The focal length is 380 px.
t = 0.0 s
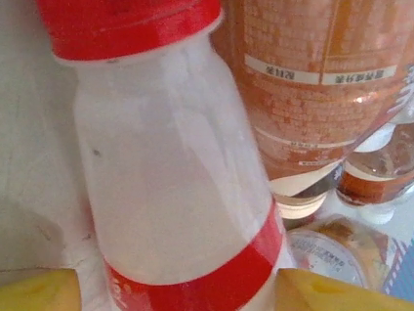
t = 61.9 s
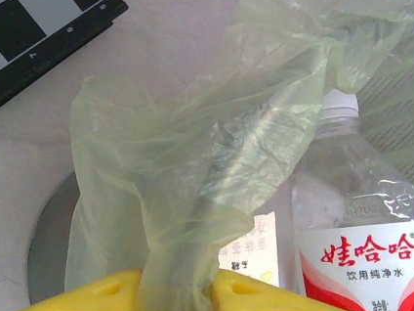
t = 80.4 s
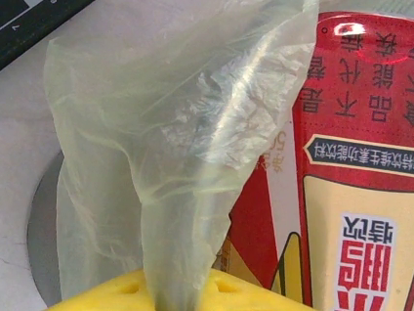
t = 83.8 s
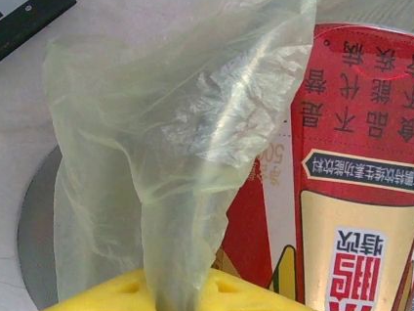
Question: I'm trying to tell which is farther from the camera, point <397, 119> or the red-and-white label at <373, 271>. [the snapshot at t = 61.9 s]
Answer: point <397, 119>

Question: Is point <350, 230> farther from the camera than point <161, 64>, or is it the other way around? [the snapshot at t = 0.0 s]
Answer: point <350, 230>

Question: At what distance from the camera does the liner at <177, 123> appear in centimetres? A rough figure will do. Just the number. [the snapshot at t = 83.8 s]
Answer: 8

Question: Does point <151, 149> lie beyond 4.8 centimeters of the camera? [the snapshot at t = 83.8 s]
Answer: Yep

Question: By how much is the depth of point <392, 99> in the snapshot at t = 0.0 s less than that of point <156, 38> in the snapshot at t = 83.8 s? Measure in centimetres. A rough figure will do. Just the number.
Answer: 31

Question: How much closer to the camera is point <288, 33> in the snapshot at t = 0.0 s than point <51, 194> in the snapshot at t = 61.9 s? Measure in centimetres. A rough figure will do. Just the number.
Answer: 25

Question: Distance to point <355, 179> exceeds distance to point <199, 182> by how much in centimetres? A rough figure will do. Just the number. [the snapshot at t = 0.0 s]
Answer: 16

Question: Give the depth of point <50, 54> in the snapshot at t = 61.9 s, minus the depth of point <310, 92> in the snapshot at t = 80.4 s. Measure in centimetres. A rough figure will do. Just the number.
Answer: 20

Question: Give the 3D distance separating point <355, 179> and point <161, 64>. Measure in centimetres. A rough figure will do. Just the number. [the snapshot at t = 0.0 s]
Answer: 20

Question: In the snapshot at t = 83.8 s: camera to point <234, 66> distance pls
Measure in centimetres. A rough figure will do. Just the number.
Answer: 9

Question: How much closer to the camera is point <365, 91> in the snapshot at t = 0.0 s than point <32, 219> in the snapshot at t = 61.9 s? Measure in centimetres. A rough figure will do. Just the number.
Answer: 23

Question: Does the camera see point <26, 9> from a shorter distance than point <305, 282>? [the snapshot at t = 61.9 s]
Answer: Nope

